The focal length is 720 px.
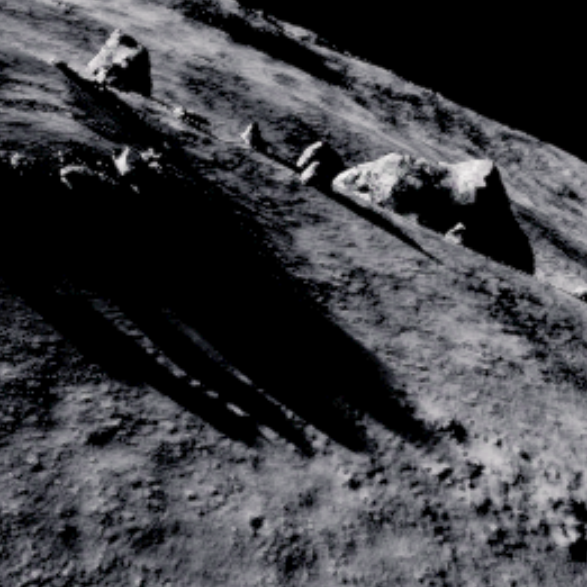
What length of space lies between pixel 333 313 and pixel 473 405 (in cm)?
455

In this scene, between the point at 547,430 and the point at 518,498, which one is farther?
the point at 547,430

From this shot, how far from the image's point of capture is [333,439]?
16622 millimetres

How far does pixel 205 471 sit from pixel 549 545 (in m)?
8.46

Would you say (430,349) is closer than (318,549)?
No

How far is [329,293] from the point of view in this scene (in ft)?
82.3

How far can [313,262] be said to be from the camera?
27172mm

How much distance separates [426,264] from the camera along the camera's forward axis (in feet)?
118

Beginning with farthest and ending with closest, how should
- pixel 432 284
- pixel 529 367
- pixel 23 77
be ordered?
pixel 432 284 > pixel 529 367 > pixel 23 77

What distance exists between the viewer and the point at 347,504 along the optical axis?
1466 centimetres

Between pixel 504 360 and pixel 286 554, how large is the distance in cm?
1818

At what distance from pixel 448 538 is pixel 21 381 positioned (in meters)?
8.76

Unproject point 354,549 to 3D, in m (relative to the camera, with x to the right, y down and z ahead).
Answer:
(0.83, 4.21, 13.51)

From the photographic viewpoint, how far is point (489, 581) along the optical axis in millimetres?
15073

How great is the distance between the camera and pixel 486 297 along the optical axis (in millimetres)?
36453

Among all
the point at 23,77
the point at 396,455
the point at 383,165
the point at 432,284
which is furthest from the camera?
the point at 383,165

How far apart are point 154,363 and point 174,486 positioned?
11.4 ft

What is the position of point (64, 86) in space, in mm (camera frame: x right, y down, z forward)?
(-8724, -7908, 25704)

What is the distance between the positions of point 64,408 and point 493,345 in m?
21.0

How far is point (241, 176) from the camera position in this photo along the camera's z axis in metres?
32.2

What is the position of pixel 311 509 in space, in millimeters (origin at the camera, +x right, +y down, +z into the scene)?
(149, 3703, 13830)

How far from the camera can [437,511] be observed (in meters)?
16.3
